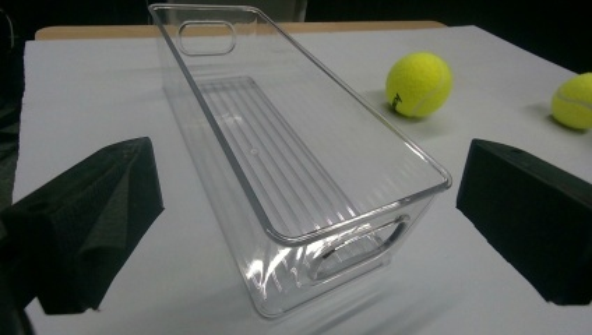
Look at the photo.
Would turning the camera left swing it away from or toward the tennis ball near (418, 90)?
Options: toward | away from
away from

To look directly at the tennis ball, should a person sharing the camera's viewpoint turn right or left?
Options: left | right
right

